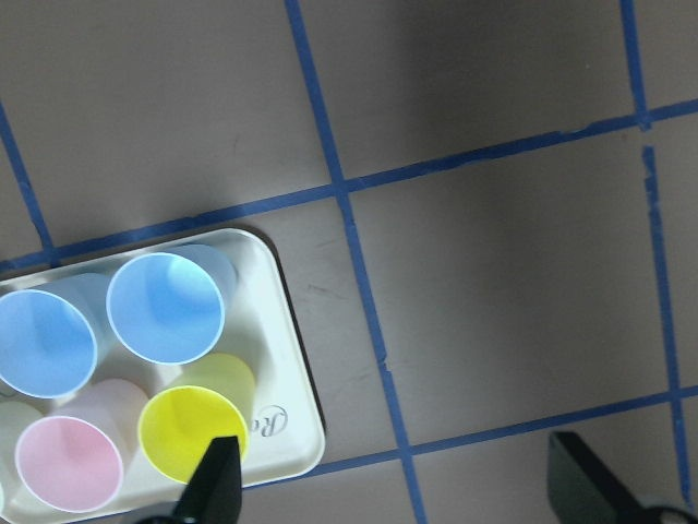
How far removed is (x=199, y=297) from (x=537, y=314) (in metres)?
0.279

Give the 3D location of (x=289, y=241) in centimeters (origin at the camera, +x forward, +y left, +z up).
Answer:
(40.7, 5.0, 1.8)

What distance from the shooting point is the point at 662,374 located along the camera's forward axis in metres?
0.436

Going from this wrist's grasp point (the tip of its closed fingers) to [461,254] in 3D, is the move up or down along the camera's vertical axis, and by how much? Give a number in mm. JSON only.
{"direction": "up", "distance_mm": 65}

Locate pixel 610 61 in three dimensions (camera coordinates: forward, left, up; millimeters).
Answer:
(378, -193, 151)

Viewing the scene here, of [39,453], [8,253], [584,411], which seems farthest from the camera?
[584,411]

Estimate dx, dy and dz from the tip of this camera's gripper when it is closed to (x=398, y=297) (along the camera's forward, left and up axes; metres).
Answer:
(0.258, -0.026, 0.030)

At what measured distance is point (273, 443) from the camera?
444 millimetres

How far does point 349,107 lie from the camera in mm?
384

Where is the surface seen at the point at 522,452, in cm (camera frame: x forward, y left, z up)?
(45.2, -15.3, -16.8)

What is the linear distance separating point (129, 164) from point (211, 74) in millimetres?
94

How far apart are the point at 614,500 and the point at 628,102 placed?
360 millimetres

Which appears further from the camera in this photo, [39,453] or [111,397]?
[111,397]

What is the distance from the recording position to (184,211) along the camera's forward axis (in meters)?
0.401

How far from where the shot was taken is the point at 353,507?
1.519 ft

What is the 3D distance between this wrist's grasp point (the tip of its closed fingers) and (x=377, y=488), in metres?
0.333

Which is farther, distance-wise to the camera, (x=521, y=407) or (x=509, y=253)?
(x=521, y=407)

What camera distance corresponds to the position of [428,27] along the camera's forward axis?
1.219 ft

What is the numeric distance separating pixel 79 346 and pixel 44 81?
20.3 cm

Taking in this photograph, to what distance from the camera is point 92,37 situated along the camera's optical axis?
14.58 inches

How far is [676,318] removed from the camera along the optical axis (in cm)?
42.4

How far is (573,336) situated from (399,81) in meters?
0.254

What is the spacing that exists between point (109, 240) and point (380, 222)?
8.57 inches

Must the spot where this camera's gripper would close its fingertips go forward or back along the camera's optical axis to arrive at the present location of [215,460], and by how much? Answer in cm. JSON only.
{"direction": "back", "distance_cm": 3.0}

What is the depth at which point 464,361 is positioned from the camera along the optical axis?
0.432 meters

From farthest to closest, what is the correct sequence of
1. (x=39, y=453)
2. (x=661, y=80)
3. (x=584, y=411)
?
(x=584, y=411)
(x=661, y=80)
(x=39, y=453)
